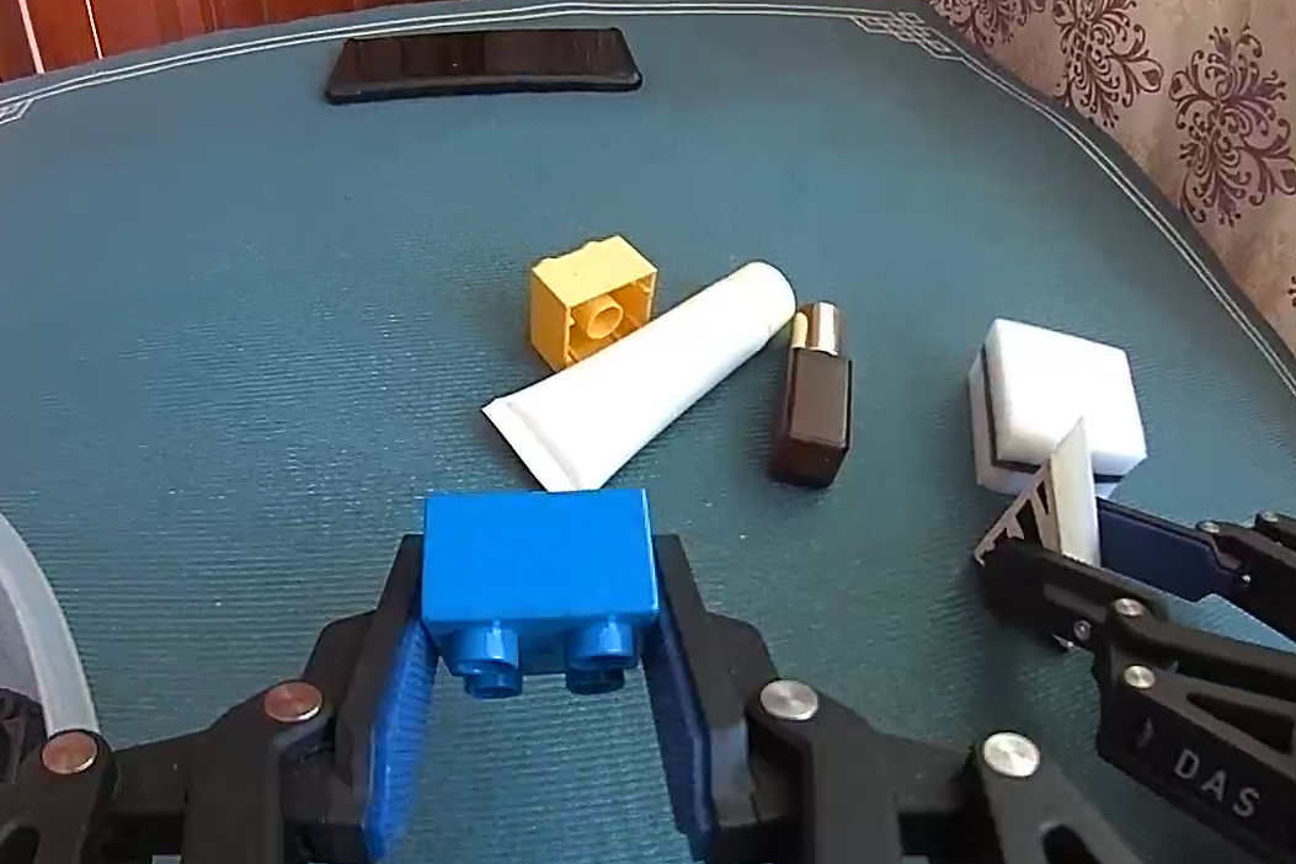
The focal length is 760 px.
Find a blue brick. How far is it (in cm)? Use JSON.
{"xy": [538, 552], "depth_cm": 10.2}
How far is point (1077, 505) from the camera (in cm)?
15.1
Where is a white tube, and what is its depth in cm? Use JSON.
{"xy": [651, 392], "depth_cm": 20.6}
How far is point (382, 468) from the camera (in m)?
0.206
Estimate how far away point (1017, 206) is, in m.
0.305
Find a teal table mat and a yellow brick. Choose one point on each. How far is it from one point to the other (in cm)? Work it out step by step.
Teal table mat: pixel (181, 325), depth ≈ 24.8 cm
Yellow brick: pixel (591, 305), depth ≈ 21.8 cm
Offset across the image ≈ 14.3 cm
Depth offset = 24.8 - 21.8 = 3.0 cm
Total distance = sqrt(offset across the image^2 + depth offset^2) = sqrt(14.3^2 + 3.0^2) = 14.6 cm
